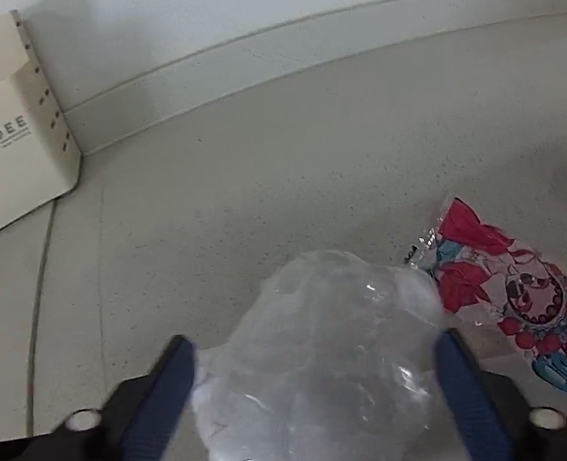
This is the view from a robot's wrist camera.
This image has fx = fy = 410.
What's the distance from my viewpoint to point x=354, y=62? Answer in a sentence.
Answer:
Point x=354, y=62 sits 0.395 meters from the camera.
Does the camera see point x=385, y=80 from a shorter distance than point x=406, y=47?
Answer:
yes
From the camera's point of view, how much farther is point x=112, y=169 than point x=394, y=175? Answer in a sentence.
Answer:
In this image, point x=112, y=169 is behind point x=394, y=175 by roughly 0.102 meters.
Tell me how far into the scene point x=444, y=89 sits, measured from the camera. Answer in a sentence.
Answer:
Measured from the camera, point x=444, y=89 is 0.308 meters away.
